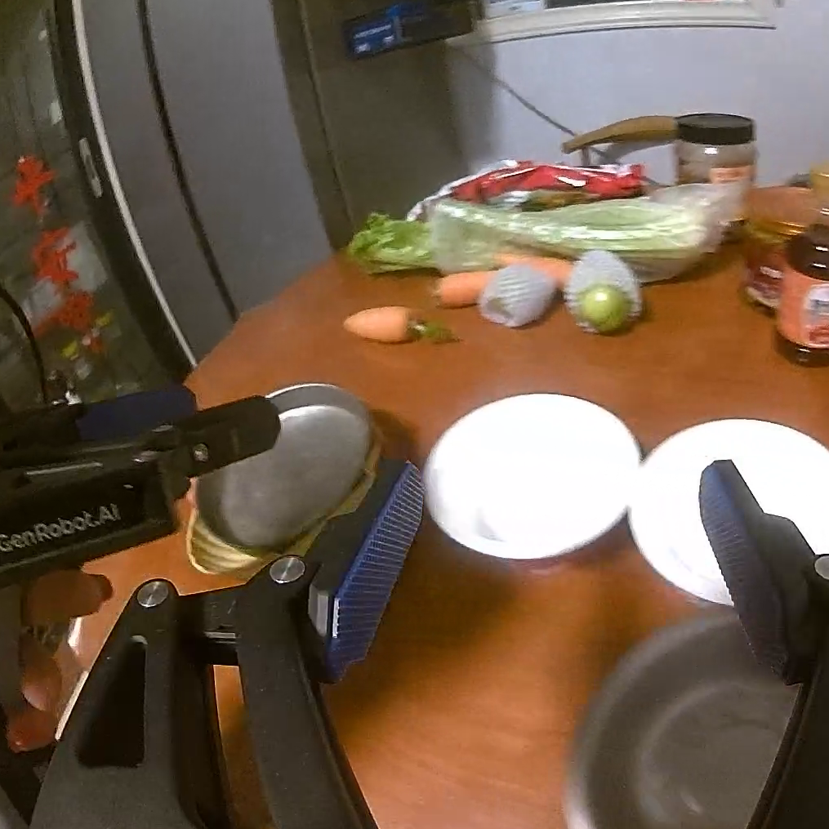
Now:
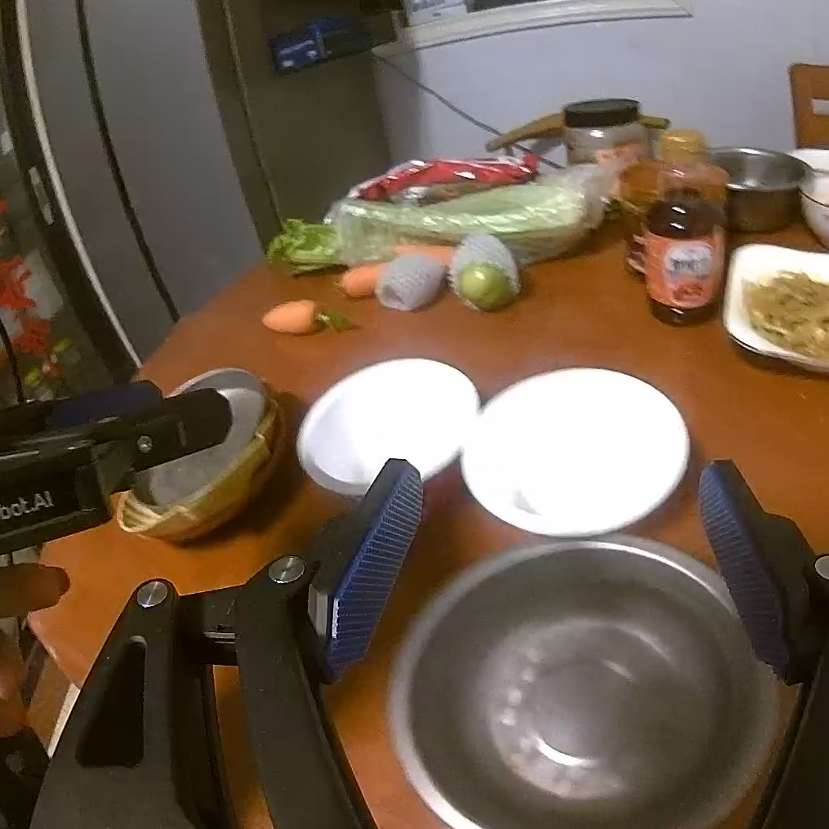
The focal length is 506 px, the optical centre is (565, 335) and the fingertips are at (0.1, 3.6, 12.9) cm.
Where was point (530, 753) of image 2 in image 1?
[675, 803]
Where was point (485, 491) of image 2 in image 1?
[659, 557]
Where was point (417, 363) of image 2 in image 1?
[559, 400]
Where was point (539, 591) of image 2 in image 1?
[705, 659]
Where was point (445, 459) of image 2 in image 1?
[611, 520]
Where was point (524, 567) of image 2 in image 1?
[703, 638]
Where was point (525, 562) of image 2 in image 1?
[705, 633]
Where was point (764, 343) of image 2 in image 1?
out of view
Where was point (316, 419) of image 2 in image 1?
[441, 456]
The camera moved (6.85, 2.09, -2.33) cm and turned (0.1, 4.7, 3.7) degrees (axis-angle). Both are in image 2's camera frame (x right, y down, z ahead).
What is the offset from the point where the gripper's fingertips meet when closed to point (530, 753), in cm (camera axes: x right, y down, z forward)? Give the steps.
In image 1: (675, 803)
Lens distortion: too large to triangulate
Depth ≈ 16.1 cm
Right of the camera ≈ -1.5 cm
Down from the camera ≈ 17.9 cm
From the fingertips = (right, down, depth) − fingertips = (-1.5, 17.9, 16.1) − (0.1, 3.6, 12.9) = (-1.6, 14.3, 3.2) cm
Is that point where the fingertips would close? no
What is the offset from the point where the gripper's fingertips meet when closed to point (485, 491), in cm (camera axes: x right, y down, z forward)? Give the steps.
In image 1: (659, 557)
Lens distortion: too large to triangulate
Depth ≈ 22.6 cm
Right of the camera ≈ -3.7 cm
Down from the camera ≈ 7.3 cm
From the fingertips = (right, down, depth) − fingertips = (-3.7, 7.3, 22.6) − (0.1, 3.6, 12.9) = (-3.8, 3.7, 9.7) cm
Is that point where the fingertips would close? no
